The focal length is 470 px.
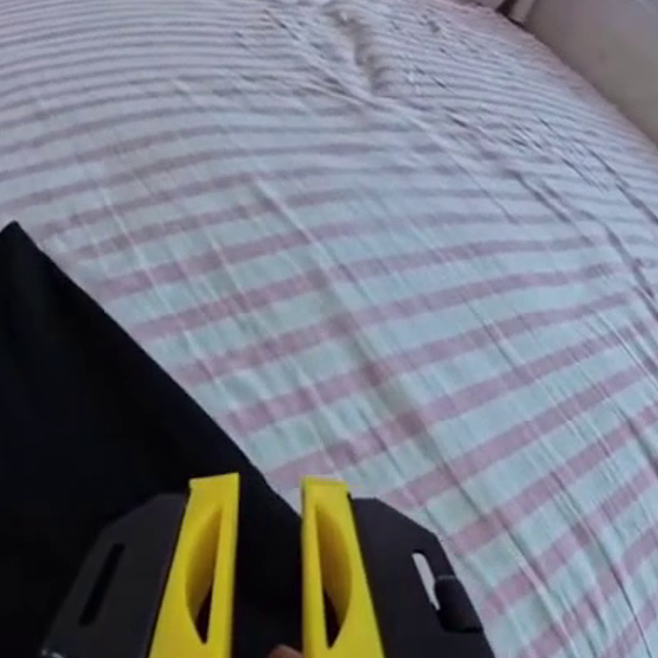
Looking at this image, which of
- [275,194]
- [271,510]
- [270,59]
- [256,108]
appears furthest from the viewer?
[270,59]

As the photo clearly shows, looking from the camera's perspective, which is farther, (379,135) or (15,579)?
(379,135)

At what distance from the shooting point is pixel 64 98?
0.34m

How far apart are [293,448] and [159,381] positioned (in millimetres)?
70

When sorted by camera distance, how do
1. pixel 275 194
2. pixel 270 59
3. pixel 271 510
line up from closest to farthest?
pixel 271 510 → pixel 275 194 → pixel 270 59

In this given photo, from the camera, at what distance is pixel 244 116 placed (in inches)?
15.24

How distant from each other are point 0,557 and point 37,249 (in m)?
0.17

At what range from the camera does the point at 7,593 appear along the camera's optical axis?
0.13 meters

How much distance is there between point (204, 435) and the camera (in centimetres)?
20.0

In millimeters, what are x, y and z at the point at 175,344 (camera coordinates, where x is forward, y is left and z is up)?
(232, 76, -5)

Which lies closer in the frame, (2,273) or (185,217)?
(2,273)

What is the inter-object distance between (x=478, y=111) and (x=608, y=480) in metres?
0.48

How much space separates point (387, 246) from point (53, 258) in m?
0.21

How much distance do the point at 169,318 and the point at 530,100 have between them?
0.72 m

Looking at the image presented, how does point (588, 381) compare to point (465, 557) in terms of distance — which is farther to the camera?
point (588, 381)

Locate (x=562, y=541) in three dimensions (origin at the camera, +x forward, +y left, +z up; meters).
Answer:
(0.226, -0.132, -0.106)

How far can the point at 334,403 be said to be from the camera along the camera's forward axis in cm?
23.8

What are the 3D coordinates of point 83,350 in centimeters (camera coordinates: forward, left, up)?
(20.8, 11.5, -0.5)

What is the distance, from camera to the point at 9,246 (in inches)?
9.10

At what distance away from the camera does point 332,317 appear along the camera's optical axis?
272mm

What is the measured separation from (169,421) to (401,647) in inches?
6.29

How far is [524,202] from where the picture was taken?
17.66 inches

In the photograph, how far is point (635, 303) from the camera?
16.39 inches
